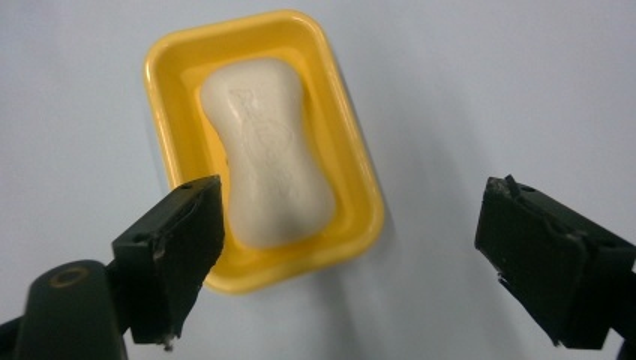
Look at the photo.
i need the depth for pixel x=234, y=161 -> 0.150 metres
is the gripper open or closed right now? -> the gripper is open, with its two fingers spread apart.
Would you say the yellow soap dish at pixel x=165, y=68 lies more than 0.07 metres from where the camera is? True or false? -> true
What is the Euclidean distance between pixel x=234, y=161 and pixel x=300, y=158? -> 0.030 metres
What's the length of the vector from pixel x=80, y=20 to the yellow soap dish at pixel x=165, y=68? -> 0.081 metres
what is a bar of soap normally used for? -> it's used for washing your hands or body.
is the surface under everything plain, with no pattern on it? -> yes, it's plain
